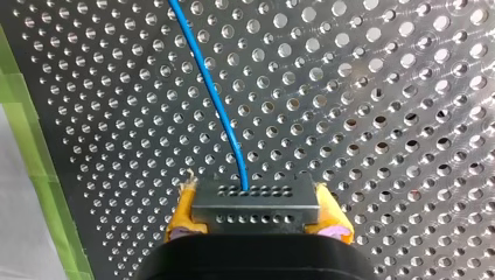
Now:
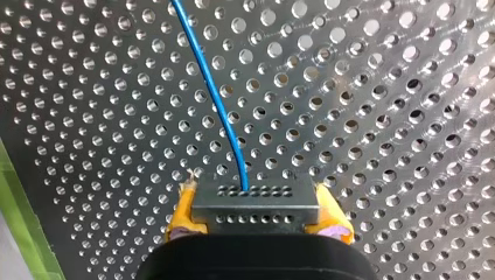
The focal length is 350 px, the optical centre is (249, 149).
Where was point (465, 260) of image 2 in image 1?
out of view
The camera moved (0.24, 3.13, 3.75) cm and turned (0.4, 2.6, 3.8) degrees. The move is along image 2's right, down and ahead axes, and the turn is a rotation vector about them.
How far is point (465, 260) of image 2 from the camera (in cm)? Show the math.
Match in image 1: out of view, so can't triangulate
Depth by eye ≈ 25.7 cm
